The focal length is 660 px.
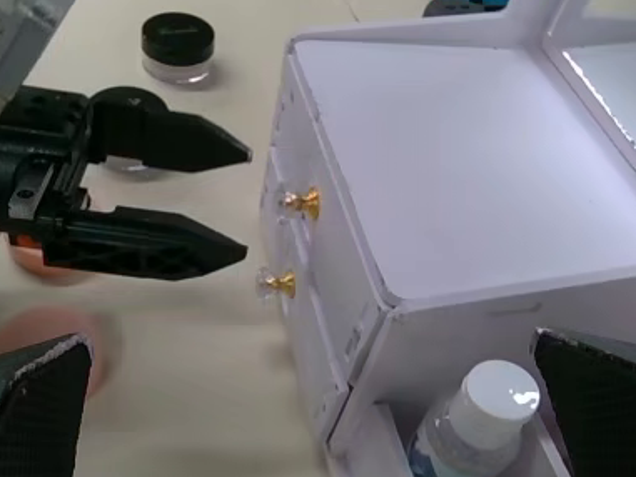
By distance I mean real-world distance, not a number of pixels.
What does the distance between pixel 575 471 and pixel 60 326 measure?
10.77 inches

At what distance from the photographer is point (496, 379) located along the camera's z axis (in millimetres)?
205

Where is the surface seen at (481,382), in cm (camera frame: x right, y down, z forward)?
(5.0, 4.5, 20.4)

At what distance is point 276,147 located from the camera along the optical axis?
33.6 cm

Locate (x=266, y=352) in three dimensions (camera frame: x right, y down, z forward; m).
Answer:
(-0.027, 0.059, 0.331)

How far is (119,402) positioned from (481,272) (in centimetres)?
17.6

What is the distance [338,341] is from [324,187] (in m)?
0.06

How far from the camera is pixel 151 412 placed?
11.65 inches

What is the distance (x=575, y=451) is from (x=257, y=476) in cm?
21.6

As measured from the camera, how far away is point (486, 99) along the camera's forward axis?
0.994ft

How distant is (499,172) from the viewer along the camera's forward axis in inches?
10.56

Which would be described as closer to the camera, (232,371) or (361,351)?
(361,351)

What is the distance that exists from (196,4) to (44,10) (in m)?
0.35

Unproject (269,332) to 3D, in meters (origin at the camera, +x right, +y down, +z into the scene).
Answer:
(-0.026, 0.049, 0.339)

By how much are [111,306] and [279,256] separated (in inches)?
3.61

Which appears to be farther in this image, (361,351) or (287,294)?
(287,294)

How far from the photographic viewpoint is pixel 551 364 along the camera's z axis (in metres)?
0.10

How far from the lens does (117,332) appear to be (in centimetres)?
32.1

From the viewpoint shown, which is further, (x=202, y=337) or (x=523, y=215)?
(x=202, y=337)

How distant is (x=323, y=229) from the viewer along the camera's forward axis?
0.27m

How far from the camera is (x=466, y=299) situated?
0.706 feet
